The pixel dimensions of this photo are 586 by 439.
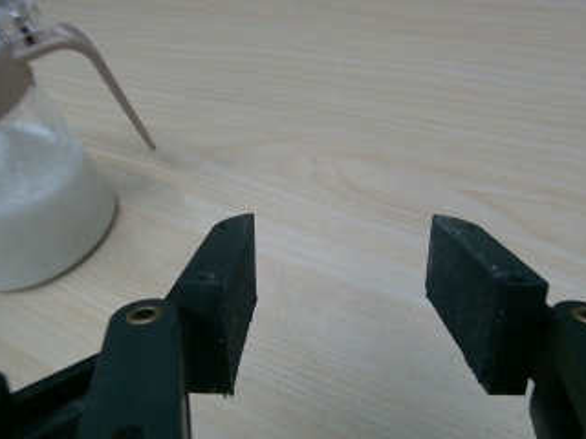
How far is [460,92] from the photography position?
0.815 feet

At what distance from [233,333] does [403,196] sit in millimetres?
144

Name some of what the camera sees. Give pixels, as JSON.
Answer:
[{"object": "glass jar", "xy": [2, 202]}]

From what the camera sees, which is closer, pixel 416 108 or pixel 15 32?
pixel 15 32

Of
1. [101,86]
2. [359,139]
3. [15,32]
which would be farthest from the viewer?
[101,86]

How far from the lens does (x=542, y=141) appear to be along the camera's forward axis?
210 millimetres

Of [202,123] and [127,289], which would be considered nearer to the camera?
[127,289]

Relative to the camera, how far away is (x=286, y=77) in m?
0.286

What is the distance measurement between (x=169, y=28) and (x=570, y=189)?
348 millimetres

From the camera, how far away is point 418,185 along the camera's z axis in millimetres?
202

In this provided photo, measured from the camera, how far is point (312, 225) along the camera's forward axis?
195mm

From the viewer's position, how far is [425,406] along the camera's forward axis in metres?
0.136

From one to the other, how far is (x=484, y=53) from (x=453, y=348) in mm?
221

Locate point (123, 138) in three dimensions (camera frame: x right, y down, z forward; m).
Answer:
(-0.111, -0.054, 0.265)

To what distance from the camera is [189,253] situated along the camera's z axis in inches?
7.65

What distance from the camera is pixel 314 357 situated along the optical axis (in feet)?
0.502

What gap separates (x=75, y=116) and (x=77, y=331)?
181 millimetres

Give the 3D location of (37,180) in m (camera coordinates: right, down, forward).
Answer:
(-0.104, -0.016, 0.166)
